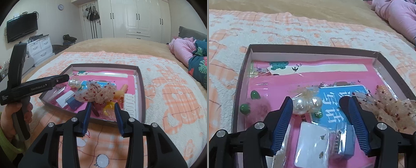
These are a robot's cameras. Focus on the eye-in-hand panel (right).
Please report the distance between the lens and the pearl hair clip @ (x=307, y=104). Maybe 178 mm.
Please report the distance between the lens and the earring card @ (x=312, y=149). Maybe 146 mm.
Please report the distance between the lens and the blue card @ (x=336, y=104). Maybe 215 mm.
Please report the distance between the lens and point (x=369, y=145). Maybe 66 mm.
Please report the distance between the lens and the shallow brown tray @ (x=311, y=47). Maybe 262 mm.
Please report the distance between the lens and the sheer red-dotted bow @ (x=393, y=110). Maybe 158 mm.
